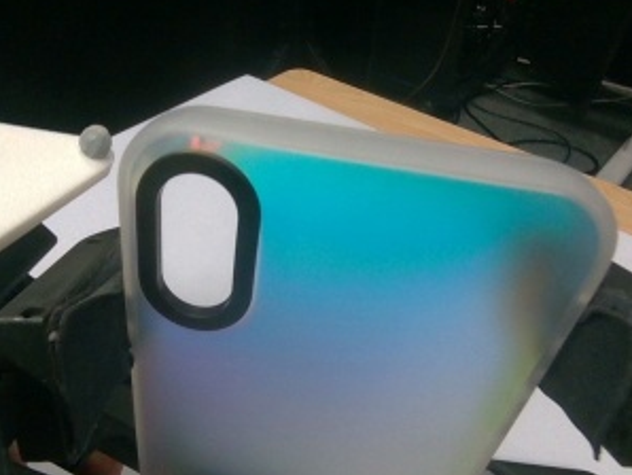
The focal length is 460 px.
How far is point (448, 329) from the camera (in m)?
0.07
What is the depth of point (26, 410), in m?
0.07
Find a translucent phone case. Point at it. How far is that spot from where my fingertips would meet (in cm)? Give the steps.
Where the fingertips would meet: at (310, 253), depth ≈ 11.2 cm
Translucent phone case: at (378, 291), depth ≈ 6.8 cm
Ahead = object depth - fingertip depth = 6.8 - 11.2 = -4.4 cm
Right of the fingertips ≈ 0.7 cm
Down from the fingertips ≈ 0.3 cm
Straight-line distance = √(ahead² + right² + down²) = √((-4.4)² + 0.7² + 0.3²) = 4.5 cm
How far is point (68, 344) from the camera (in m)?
0.07
